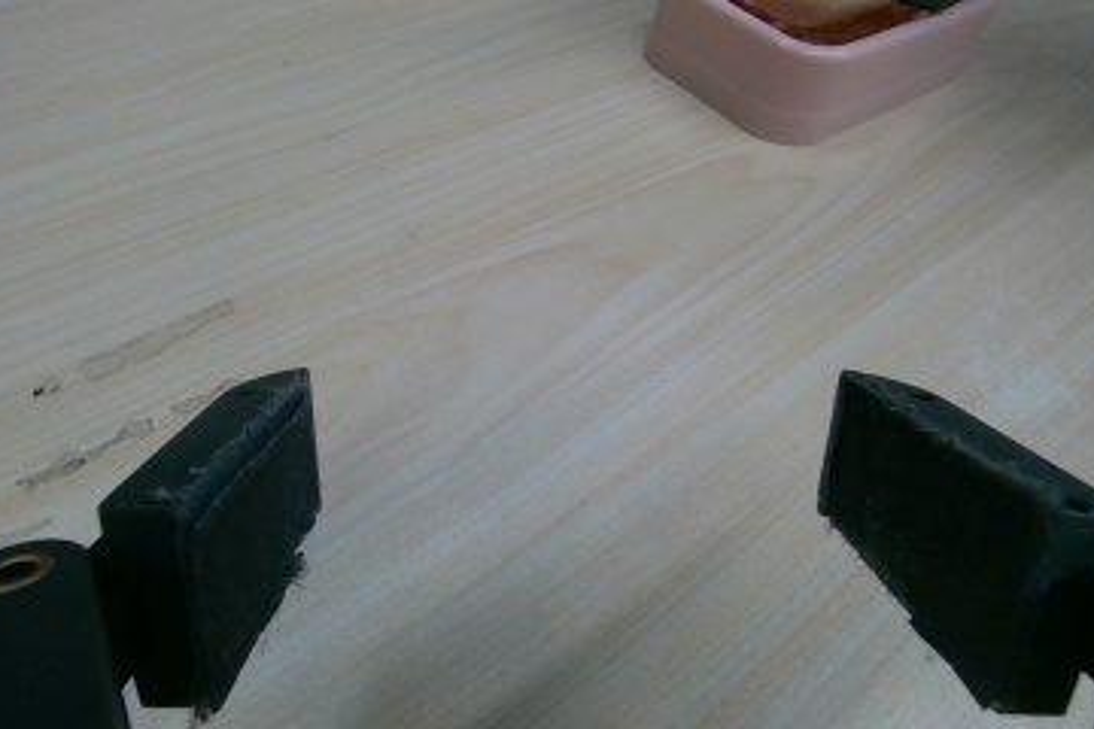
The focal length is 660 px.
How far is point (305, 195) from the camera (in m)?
0.209
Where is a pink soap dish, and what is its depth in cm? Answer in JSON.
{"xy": [797, 89], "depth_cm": 22.7}
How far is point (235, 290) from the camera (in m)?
0.184
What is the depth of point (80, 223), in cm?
19.6
